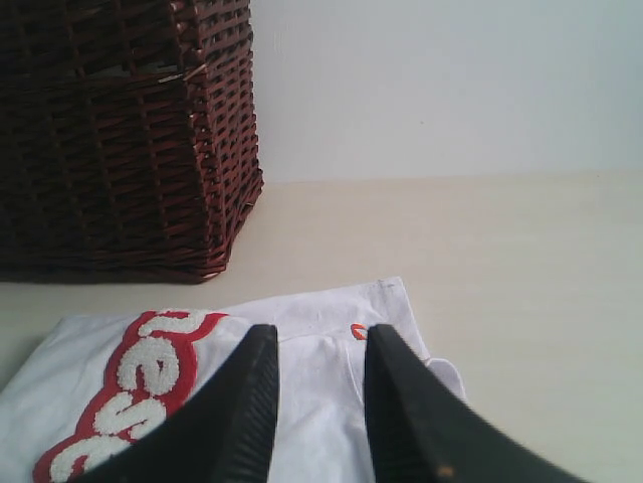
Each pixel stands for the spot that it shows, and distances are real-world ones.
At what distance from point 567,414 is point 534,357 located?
5.1 centimetres

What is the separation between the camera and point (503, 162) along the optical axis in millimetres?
674

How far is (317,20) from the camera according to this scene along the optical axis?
59.4 cm

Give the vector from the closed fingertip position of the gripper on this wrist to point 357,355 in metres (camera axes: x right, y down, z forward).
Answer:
(0.028, 0.066, 0.242)

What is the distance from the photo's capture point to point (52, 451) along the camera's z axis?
299mm

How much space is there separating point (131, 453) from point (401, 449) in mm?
41

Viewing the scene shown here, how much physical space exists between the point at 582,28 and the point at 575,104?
9.1cm

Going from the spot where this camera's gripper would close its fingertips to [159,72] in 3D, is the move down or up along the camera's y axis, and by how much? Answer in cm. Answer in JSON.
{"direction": "up", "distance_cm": 14.9}

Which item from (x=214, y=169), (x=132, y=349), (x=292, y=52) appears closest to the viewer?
(x=132, y=349)

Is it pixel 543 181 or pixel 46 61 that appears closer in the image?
pixel 46 61

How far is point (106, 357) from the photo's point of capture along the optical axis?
1.134ft

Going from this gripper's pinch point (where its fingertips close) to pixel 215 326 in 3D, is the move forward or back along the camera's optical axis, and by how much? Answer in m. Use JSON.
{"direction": "forward", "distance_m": 0.230}

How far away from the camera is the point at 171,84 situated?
1.302 feet

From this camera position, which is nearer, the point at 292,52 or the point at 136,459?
the point at 136,459

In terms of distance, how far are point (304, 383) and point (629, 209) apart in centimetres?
44.6

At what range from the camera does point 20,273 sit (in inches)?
20.59

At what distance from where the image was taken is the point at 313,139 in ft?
2.205

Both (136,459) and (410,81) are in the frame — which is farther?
(410,81)

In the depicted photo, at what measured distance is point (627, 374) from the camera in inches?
13.68

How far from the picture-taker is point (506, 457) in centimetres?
6.7

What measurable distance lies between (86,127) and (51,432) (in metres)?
0.233

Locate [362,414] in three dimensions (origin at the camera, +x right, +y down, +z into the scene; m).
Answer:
(0.026, 0.120, 0.311)

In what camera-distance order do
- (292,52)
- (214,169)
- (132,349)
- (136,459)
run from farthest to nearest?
(292,52) → (214,169) → (132,349) → (136,459)

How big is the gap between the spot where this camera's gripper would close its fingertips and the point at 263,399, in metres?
0.028

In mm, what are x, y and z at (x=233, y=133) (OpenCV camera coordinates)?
(-92, -94, 529)

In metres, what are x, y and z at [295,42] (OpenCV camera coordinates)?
(-0.030, -0.219, 0.609)

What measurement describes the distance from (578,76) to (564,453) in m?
0.475
